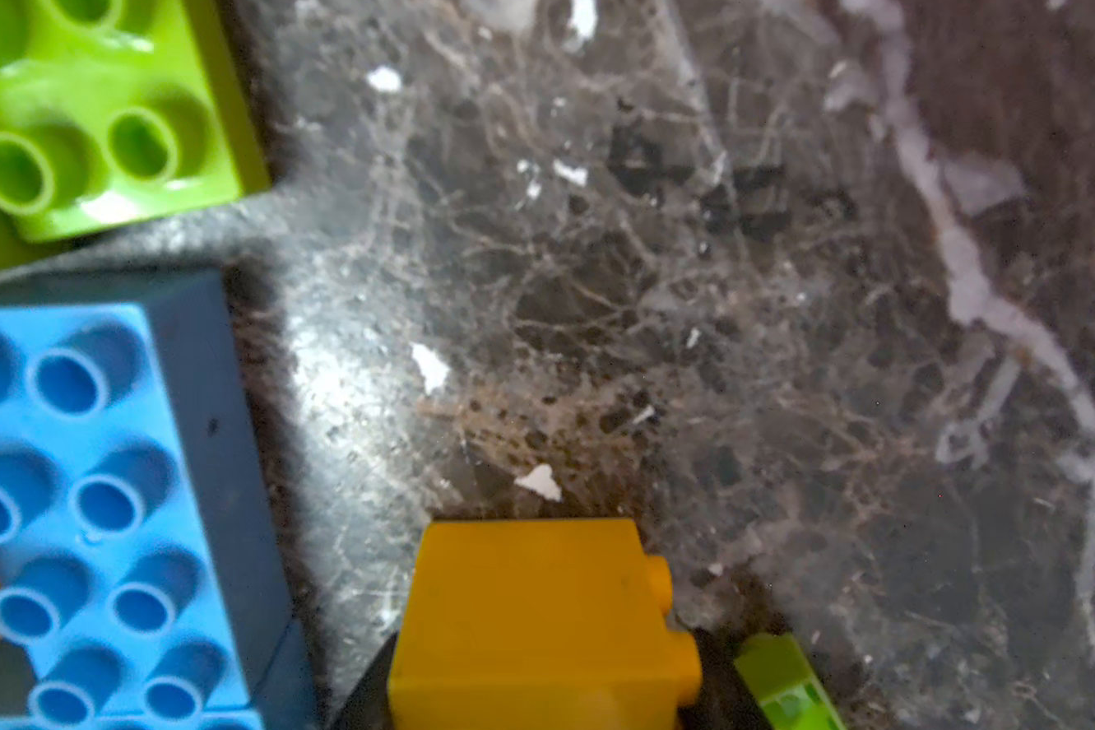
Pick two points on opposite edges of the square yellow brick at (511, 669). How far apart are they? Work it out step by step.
Actual size ≈ 4.2 cm
Edge pixels: (392, 669), (701, 669)
Size in pixels = 701 - 392 = 309 px
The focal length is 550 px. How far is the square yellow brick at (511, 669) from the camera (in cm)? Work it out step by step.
Distance = focal length · actual size / size in pixels = 550 · 4.2 / 309 = 7.5 cm
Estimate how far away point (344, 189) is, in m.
0.083
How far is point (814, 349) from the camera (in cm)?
9.4
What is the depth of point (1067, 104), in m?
0.082
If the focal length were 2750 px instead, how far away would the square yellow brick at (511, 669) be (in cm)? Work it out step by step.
Distance = focal length · actual size / size in pixels = 2750 · 4.2 / 309 = 37.4 cm
